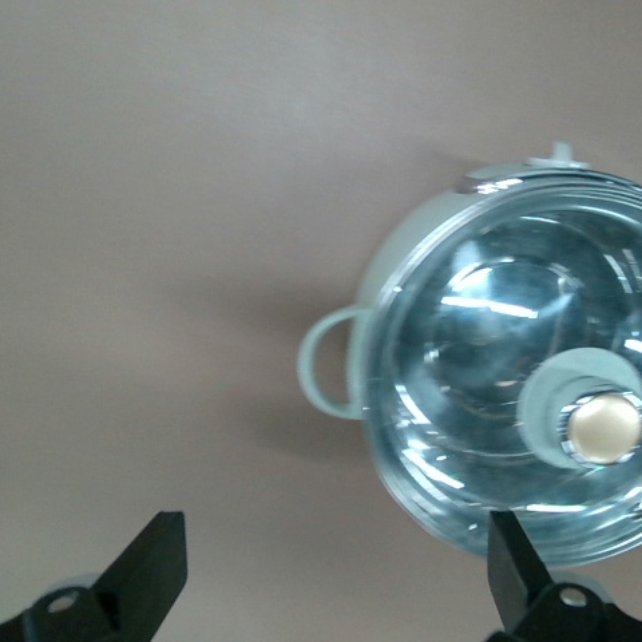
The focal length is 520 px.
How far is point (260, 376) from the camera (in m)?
0.44
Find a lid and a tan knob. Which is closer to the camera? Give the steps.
Lid: pixel (617, 290), depth ~ 35.4 cm
Tan knob: pixel (605, 424), depth ~ 25.2 cm
Comparison: 25.2 < 35.4
Closer to the camera: tan knob
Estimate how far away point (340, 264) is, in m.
0.42
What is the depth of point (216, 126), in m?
0.39
